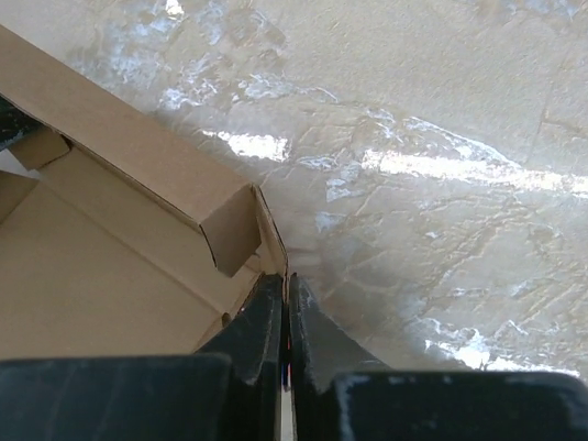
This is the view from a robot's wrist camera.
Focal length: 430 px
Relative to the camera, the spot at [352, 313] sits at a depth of 193 millimetres.
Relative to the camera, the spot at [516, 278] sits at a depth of 178 millimetres.
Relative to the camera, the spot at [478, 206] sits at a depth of 182 millimetres.
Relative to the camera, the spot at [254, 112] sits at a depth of 206 millimetres.
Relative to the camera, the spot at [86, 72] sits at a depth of 229 millimetres.
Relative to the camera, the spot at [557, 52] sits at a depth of 177 millimetres.
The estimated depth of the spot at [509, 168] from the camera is 180 millimetres.
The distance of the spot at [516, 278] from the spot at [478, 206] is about 33 millimetres.
